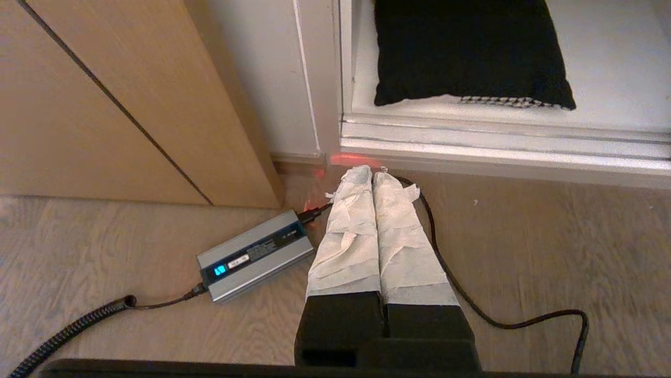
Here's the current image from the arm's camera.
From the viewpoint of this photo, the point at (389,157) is 81 cm away.
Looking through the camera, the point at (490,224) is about 78 cm away.
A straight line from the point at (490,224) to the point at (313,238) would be 40 cm long.
